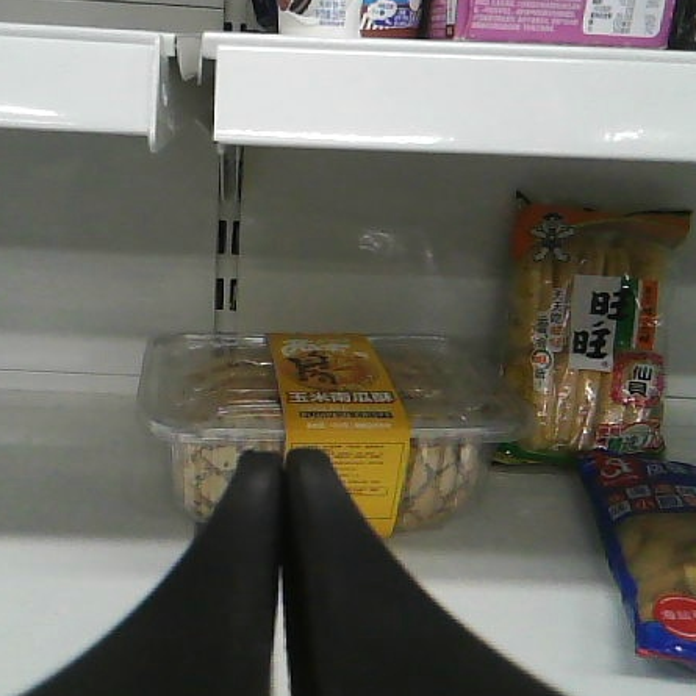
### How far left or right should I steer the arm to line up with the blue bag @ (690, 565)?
Right: 9.0 in

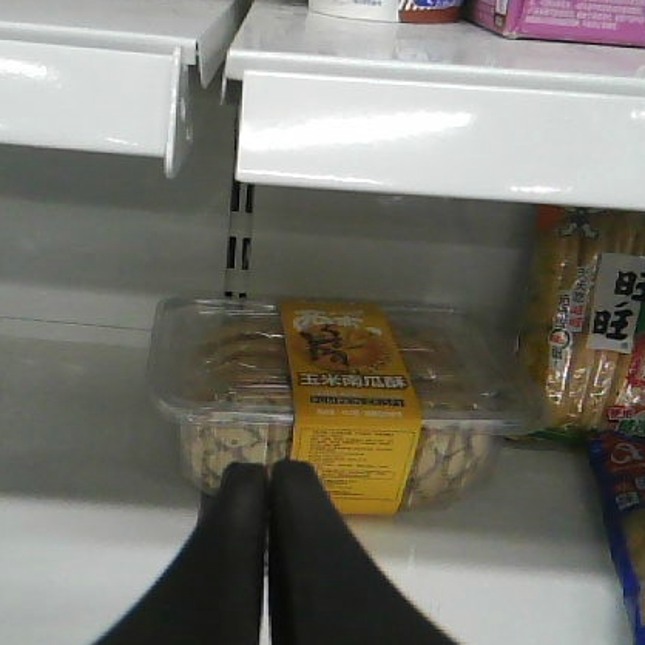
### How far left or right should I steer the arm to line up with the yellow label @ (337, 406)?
Right: 1.6 in

